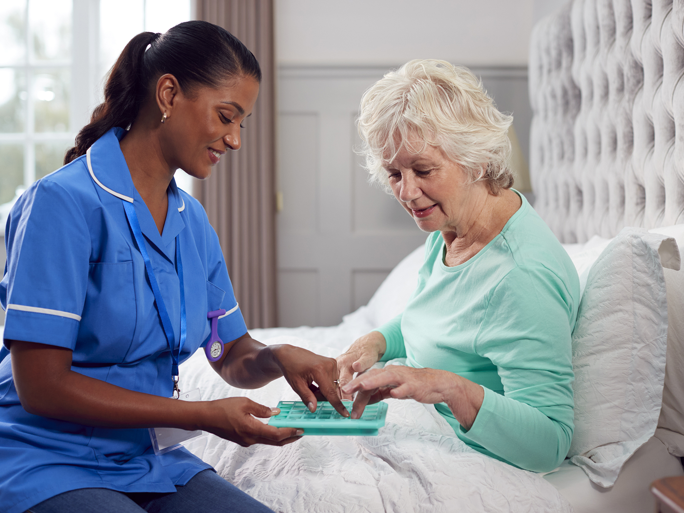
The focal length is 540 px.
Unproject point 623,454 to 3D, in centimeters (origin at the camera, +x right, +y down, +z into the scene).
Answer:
(56, 39, 108)

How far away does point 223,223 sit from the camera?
128 inches

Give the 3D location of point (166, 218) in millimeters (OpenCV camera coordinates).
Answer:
(-357, -78, 1102)

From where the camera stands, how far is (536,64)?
2667 millimetres

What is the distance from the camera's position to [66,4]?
135 inches

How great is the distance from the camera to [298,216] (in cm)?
336

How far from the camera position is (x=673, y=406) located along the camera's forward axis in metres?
1.20

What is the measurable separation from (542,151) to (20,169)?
10.5ft

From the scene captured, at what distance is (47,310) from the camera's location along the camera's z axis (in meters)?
0.87

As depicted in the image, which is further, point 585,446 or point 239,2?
point 239,2

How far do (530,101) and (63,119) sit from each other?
287 centimetres

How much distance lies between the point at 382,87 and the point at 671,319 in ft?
2.79

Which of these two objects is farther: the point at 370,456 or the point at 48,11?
the point at 48,11

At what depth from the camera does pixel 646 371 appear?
1.12m

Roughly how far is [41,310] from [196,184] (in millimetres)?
2518

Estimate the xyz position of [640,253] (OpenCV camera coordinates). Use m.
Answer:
(0.64, -0.01, 1.17)

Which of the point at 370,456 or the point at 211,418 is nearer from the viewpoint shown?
the point at 211,418

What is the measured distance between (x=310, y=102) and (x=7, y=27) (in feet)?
6.61

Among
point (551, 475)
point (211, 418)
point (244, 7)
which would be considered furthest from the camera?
point (244, 7)

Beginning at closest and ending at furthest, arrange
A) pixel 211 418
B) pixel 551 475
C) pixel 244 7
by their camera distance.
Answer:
pixel 211 418, pixel 551 475, pixel 244 7

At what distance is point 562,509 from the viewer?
98cm

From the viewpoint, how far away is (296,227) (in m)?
3.37

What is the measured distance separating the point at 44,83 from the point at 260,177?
1.57m
